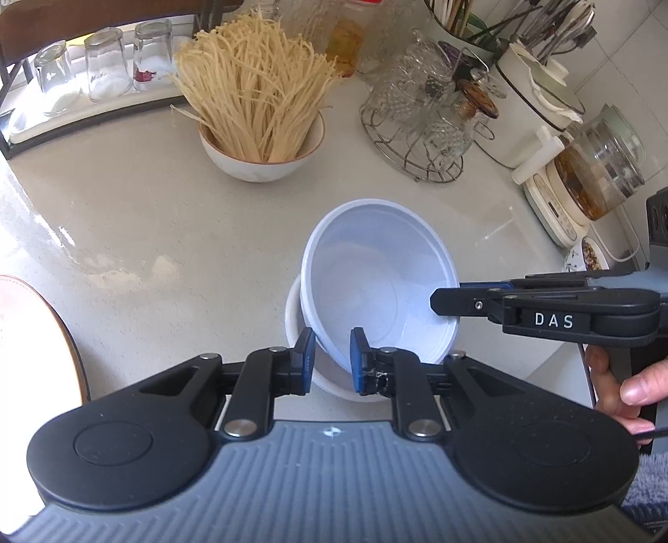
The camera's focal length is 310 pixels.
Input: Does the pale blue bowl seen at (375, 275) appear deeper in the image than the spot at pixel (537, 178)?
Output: no
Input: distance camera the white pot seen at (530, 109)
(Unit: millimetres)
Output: Depth: 364 mm.
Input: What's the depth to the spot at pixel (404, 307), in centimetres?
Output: It's roughly 21.0 cm from the lens.
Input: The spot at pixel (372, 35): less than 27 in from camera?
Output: yes
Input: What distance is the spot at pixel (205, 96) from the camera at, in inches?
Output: 8.5 in.
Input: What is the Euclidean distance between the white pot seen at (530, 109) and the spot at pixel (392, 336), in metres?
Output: approx 0.418 m
